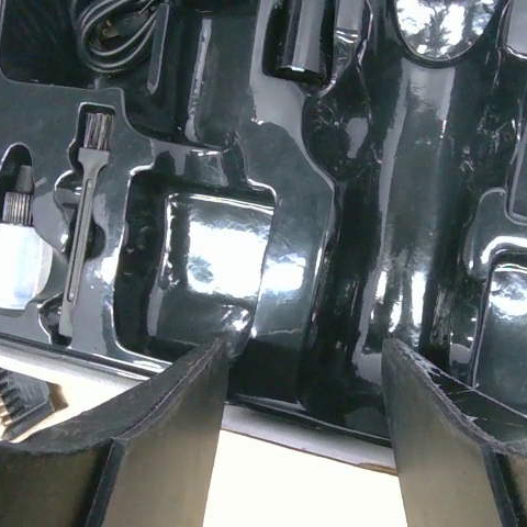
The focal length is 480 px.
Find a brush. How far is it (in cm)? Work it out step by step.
Position in the image: (98, 123)
Edges: (58, 332), (102, 113)
Span in pixels = √((102 − 58)² + (332 − 113)²) = 223 px
True span ≈ 7.8 cm
Distance = focal length × true span / span in pixels = 480 × 7.8 / 223 = 16.8 cm
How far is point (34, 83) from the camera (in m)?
0.169
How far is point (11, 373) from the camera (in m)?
0.229
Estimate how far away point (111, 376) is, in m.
0.163
